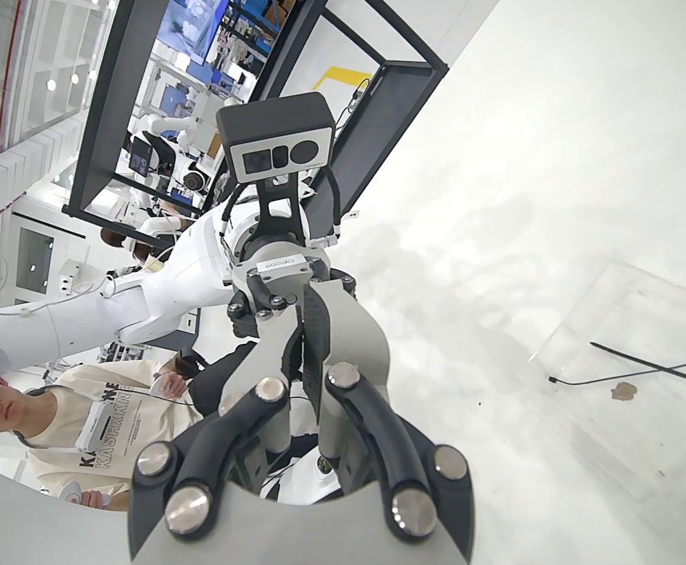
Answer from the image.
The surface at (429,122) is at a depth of 43 centimeters.
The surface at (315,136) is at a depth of 17 centimeters.
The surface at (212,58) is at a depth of 323 centimeters.
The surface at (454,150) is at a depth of 38 centimeters.
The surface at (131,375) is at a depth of 91 centimeters.
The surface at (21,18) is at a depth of 241 centimeters.
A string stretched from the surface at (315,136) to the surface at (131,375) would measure 107 centimeters.
